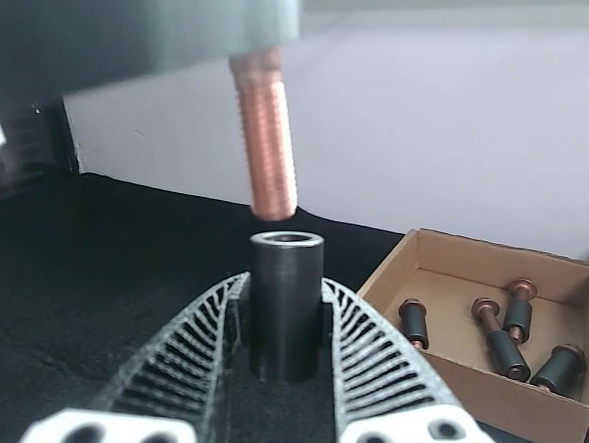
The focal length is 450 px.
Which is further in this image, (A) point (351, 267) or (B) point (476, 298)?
(A) point (351, 267)

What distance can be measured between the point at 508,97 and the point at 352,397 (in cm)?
38.1

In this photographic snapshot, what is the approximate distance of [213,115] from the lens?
0.569 meters

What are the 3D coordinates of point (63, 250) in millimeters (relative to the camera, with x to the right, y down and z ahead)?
(-253, 32, 499)

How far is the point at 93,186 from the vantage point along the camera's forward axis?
692 mm

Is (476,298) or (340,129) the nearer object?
(476,298)

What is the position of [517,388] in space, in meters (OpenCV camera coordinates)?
(0.119, 0.089, 0.245)

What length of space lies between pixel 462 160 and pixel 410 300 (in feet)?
0.539

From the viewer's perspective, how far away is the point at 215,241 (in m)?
0.493

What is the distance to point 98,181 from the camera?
71.2cm

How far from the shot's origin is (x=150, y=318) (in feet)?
1.231

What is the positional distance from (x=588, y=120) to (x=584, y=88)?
0.087 ft

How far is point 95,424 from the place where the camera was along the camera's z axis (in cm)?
7.8

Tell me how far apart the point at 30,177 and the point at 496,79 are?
65.8 centimetres

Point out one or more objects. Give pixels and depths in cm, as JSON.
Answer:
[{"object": "sleeve", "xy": [287, 305], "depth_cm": 11.9}]

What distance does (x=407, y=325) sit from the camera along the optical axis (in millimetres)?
327

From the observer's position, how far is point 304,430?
27.2 cm

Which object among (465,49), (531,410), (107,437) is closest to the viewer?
(107,437)
